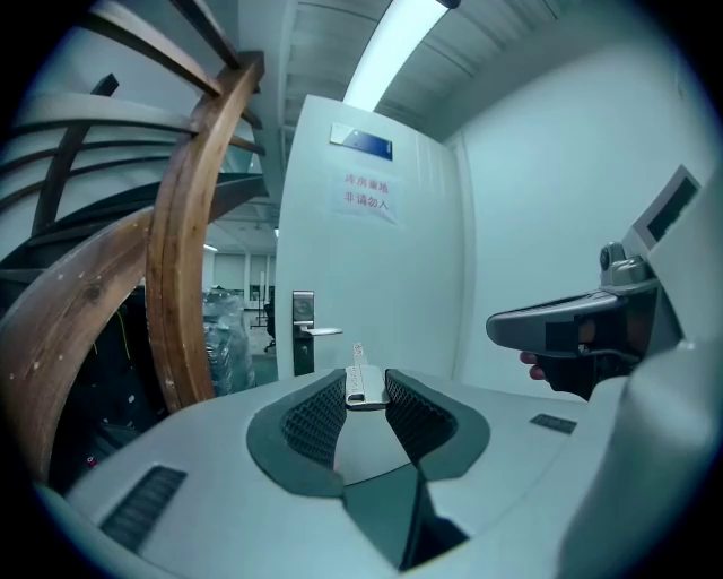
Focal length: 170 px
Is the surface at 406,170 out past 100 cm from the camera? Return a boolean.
false
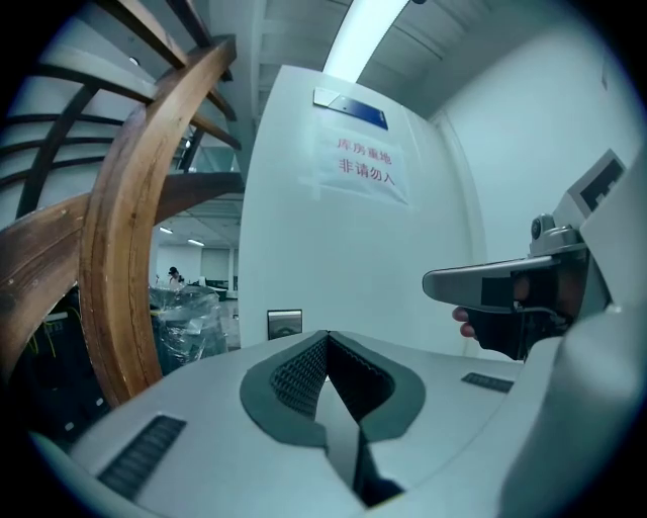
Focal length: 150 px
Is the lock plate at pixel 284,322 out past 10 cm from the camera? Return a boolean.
true
